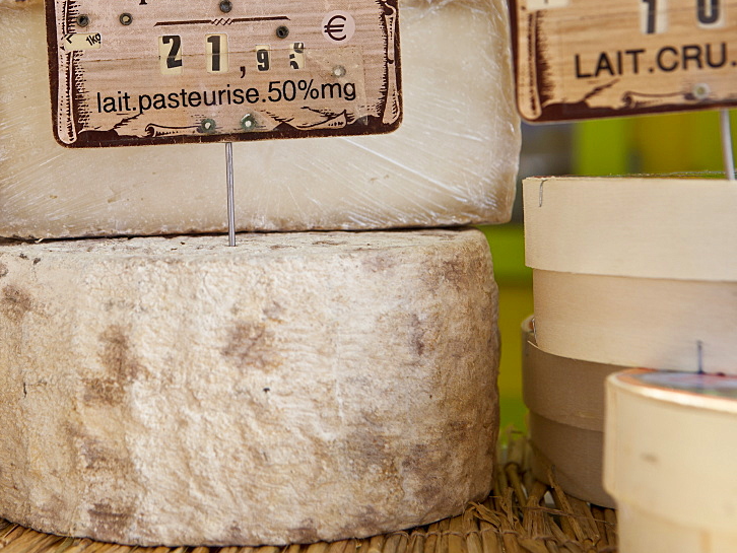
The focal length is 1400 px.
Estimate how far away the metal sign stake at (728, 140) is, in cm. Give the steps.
Edges: (723, 108), (731, 180)
Real span ≈ 2.1 cm
Span in the image = √((731 - 723)² + (180 - 108)²) = 72 px
Depth = focal length · real span / span in the image = 1400 · 2.1 / 72 = 40.8 cm
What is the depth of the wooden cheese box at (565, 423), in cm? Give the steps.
Edges: (529, 317), (611, 507)
Real span ≈ 6.9 cm
Span in the image = √((611 - 529)² + (507 - 317)²) = 207 px
Depth = focal length · real span / span in the image = 1400 · 6.9 / 207 = 46.7 cm
